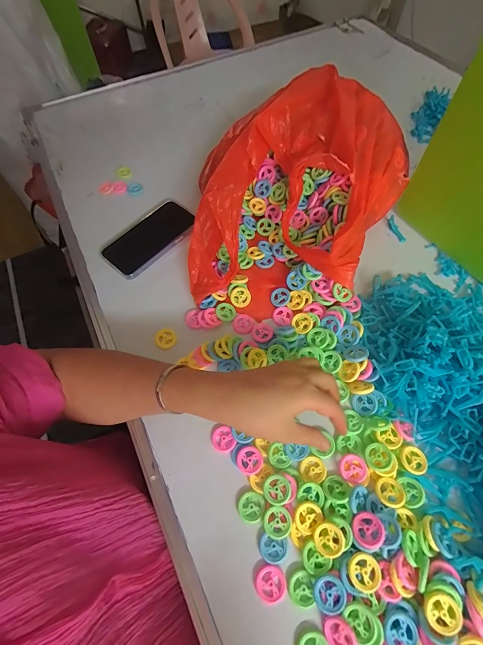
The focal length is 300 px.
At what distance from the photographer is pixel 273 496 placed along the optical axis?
0.319 meters

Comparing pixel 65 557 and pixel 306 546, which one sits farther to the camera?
pixel 306 546

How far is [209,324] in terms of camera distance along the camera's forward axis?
423 mm

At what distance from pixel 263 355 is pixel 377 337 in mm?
152

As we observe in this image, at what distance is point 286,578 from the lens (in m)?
0.293

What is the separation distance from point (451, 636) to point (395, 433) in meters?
0.168

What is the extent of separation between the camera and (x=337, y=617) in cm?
27.2

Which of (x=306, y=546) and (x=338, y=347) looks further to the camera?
(x=338, y=347)

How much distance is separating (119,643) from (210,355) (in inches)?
10.86

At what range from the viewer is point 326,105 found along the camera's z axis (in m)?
0.453

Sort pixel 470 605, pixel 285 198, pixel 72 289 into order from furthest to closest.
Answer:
1. pixel 72 289
2. pixel 285 198
3. pixel 470 605

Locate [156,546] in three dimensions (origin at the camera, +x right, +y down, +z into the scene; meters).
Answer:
(-0.090, 0.235, 0.312)

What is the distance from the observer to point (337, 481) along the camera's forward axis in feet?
1.083

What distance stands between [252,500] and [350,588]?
11.5 cm

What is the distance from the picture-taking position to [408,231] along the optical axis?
19.41 inches

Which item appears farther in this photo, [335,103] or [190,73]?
[190,73]

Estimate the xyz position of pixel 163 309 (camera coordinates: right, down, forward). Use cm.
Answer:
(-12.0, -2.0, 45.9)

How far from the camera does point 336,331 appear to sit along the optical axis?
40.0cm

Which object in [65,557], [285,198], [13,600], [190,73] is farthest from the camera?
[190,73]

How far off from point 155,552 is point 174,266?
1.179ft

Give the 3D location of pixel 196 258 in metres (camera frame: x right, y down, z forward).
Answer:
(-0.066, -0.094, 0.437)

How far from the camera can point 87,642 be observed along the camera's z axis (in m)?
0.222

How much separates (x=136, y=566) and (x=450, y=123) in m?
0.632
